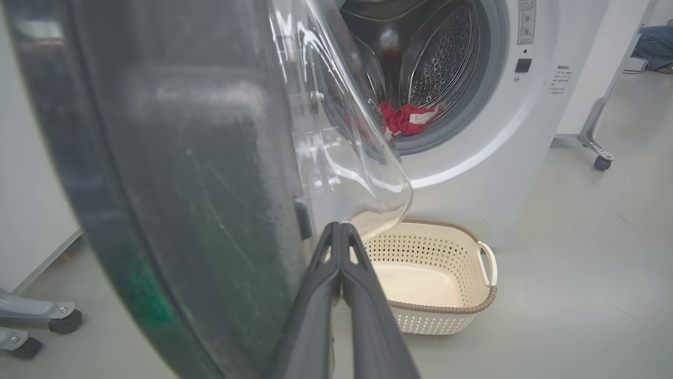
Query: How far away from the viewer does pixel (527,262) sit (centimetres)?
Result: 65.5 centimetres.
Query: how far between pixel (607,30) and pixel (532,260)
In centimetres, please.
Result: 86.4 centimetres.
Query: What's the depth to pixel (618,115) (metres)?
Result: 1.393 metres.
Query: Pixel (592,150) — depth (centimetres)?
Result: 102.0 centimetres.
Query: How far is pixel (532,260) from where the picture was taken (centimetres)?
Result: 65.7 centimetres.
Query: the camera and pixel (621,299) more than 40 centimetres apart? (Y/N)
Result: Y.
